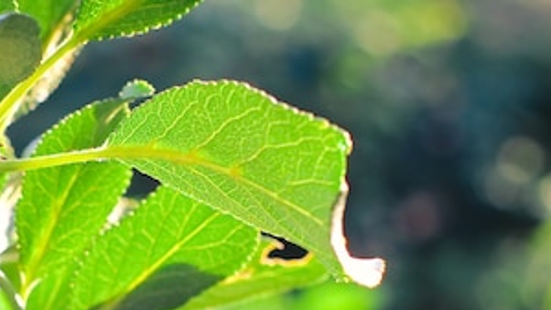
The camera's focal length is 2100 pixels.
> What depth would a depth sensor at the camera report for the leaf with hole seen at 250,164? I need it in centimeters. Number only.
29.6
